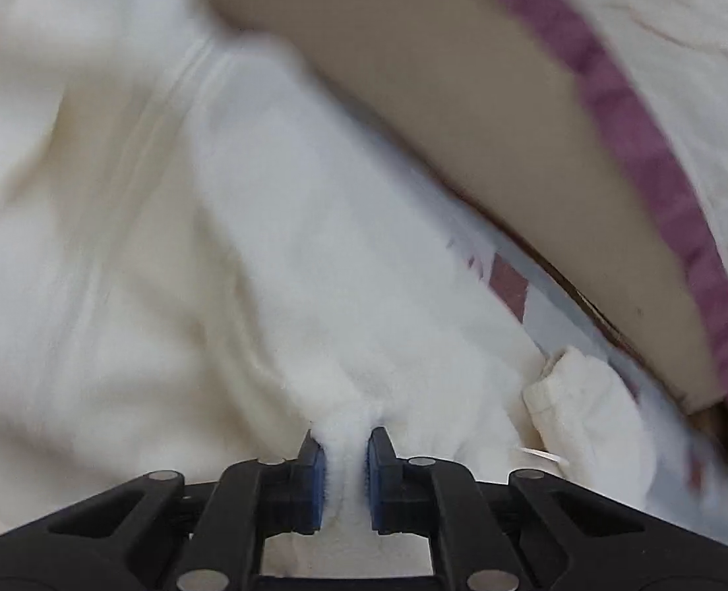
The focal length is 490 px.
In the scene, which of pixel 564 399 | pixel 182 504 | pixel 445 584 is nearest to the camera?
pixel 445 584

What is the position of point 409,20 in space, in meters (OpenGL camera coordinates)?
(0.036, 0.213, -0.335)

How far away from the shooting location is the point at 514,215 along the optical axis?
0.43 metres

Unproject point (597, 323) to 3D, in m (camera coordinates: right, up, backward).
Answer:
(0.238, -0.025, -0.459)

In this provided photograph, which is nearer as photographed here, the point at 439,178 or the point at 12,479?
the point at 12,479

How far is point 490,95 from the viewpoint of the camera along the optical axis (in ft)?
1.18

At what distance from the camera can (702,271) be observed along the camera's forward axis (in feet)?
1.22

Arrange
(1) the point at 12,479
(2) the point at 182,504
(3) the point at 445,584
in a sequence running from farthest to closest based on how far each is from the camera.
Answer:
(1) the point at 12,479 → (2) the point at 182,504 → (3) the point at 445,584

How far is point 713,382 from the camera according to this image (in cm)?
48.0

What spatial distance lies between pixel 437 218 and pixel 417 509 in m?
0.32

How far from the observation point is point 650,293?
1.426ft

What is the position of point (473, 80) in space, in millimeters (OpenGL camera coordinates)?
(87, 171, -355)

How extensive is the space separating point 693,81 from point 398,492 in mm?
357

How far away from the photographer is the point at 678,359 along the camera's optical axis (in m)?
0.48

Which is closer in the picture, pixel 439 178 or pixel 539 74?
pixel 539 74

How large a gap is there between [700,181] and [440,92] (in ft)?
0.73

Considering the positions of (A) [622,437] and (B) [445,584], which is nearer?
(B) [445,584]

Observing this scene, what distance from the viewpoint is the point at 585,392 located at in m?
0.32

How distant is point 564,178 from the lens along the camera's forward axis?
1.271ft

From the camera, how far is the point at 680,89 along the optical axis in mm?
282

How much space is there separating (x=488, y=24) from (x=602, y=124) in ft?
0.37

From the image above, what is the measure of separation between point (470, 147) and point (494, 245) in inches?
3.41

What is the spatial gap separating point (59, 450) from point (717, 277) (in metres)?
0.51
